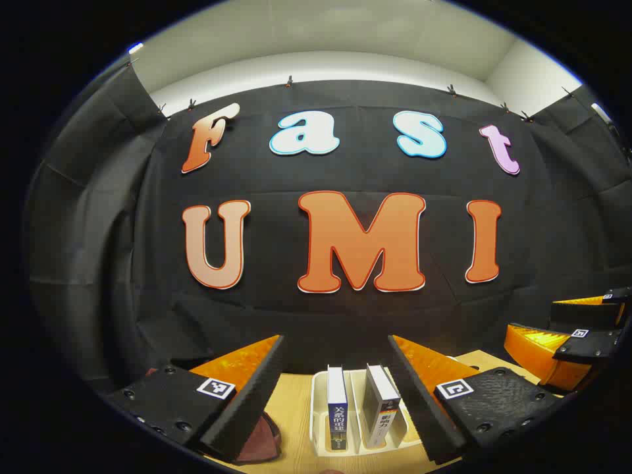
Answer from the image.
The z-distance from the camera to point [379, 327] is 0.598 metres.
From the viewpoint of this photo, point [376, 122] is 0.626 metres away.
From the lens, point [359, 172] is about 0.615 metres away.
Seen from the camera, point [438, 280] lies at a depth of 0.573 metres.
